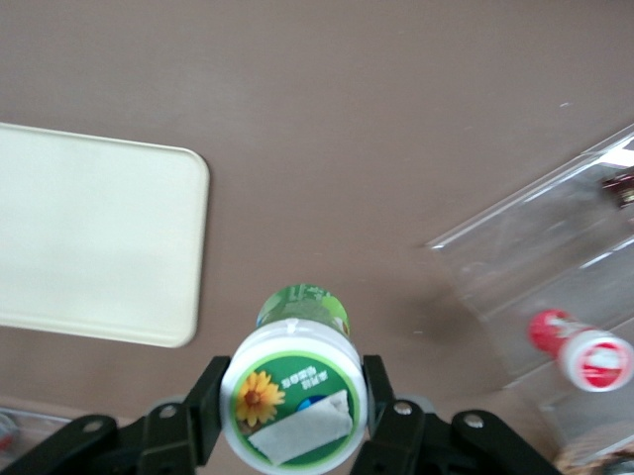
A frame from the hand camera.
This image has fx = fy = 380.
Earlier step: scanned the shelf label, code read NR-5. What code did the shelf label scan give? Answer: The shelf label code was NR-5.
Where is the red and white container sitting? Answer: In the clear plastic bin.
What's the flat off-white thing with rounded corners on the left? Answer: It looks like a plain tray or board.
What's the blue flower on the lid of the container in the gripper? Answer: It's yellow-orange, not blue.
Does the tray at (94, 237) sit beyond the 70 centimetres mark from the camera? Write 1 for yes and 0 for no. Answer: 0
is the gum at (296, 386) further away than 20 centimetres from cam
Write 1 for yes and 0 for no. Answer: 0
